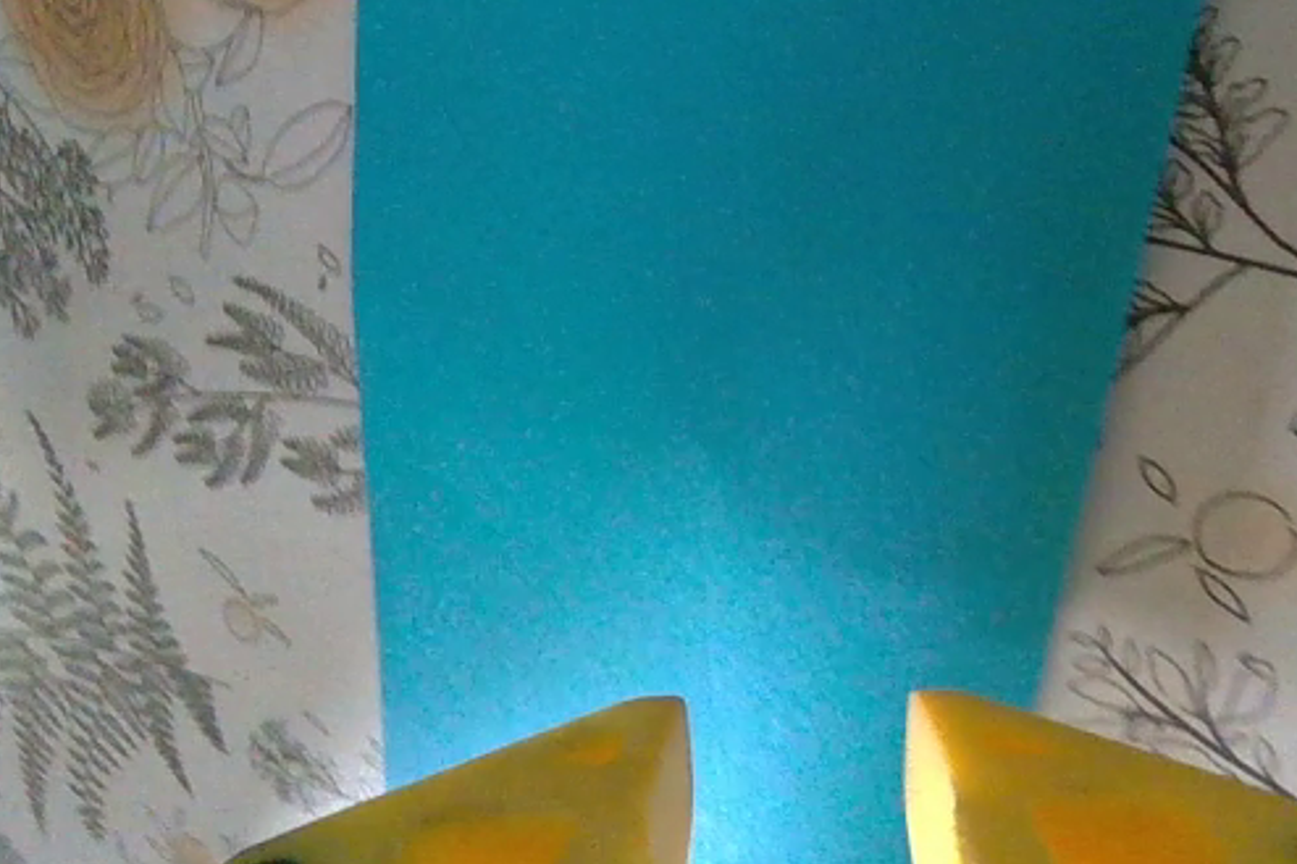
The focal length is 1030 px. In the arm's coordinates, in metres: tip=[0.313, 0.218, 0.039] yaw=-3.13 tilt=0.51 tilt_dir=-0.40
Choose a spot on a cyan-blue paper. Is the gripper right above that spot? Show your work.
Cyan-blue paper: at (770, 32)
Where the gripper would land: (900, 619)
Gap right in the picture ≈ -0.014 m
Gap up in the picture ≈ 0.064 m
Picture right, in the arm's axes = (cos(yaw), sin(yaw)) = (cos(-3.13), sin(-3.13)) = (-1.000, -0.012)
Picture up, in the arm's axes = (-sin(yaw), cos(yaw)) = (0.012, -1.000)
Move = gap right × picture right + gap up × picture up = -0.014 × (-1.000, -0.012) + 0.064 × (0.012, -1.000) = (0.015, -0.064) m
Target = tip + move = (0.313, 0.218) + (0.015, -0.064) = (0.328, 0.154) m
Length of the move = √(0.015² + (-0.064)²) = 0.066 m
Lined up (within 0.02 m)? 0.066 ≥ 0.02, so no
